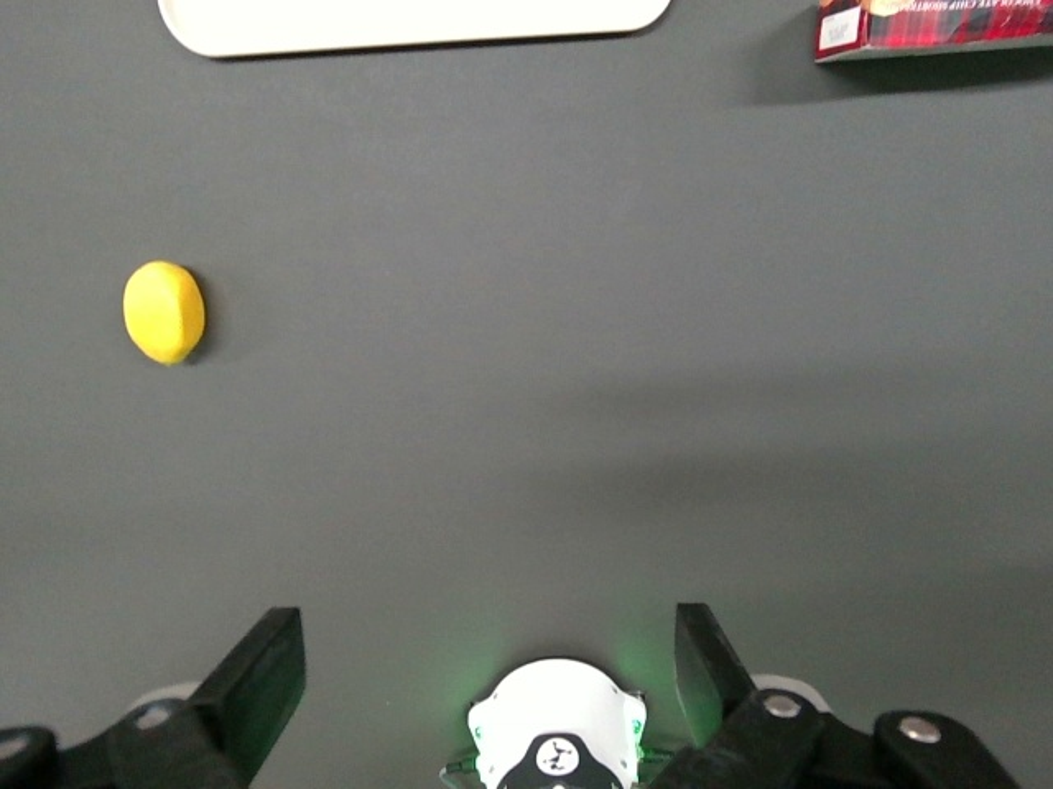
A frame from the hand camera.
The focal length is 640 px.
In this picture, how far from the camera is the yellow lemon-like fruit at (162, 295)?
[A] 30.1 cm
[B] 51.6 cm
[B] 51.6 cm
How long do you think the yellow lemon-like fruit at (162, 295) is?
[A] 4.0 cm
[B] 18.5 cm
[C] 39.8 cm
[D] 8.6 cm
[D] 8.6 cm
